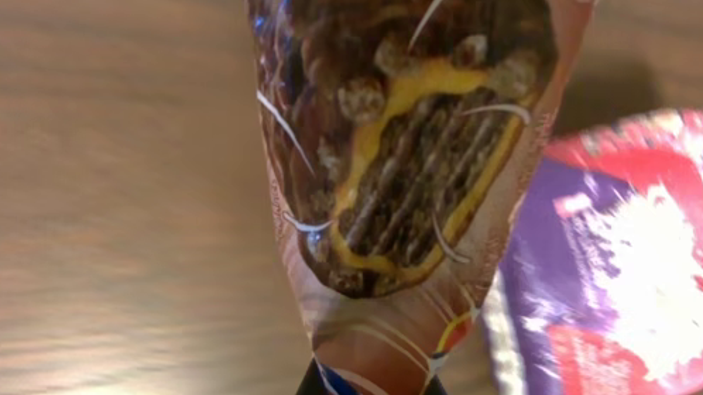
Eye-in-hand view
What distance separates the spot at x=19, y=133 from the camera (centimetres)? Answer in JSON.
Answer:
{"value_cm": 19.5}
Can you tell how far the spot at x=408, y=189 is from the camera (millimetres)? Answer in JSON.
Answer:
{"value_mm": 58}
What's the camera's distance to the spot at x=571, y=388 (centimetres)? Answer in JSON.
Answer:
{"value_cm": 19.1}
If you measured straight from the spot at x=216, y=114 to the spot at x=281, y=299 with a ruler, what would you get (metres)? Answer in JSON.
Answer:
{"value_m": 0.092}
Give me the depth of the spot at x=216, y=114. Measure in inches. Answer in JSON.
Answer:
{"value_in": 8.4}
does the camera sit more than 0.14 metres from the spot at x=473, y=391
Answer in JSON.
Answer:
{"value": true}
